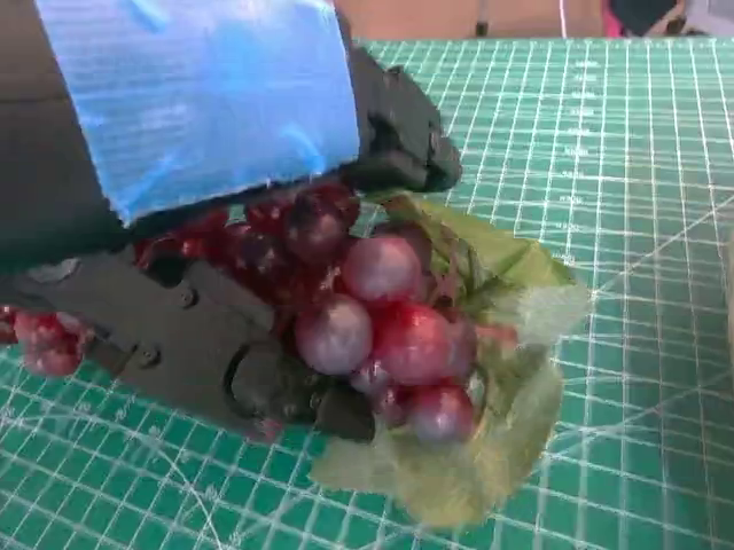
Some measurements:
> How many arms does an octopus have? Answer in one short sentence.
An octopus has eight arms.
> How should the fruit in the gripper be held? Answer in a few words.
Gently, without squeezing hard
> what is distance of the spot at x=485, y=480 to the camera
4.4 inches
> Depth-wise, the spot at x=545, y=154 or the grapes at x=379, y=332: which comes first?
the grapes at x=379, y=332
> I'm trying to tell which is farther from the camera, the spot at x=522, y=518 or the spot at x=547, y=111.
the spot at x=547, y=111
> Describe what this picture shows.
A black robotic gripper with blue tape on it is holding a bunch of red grapes with green leaves above a green mat marked with a white grid.
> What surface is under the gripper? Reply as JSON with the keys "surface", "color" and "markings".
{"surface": "mat", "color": "green", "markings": "white grid lines"}
> Between the spot at x=396, y=301 and the spot at x=522, y=183, how much farther out is the latter?
3.8 inches
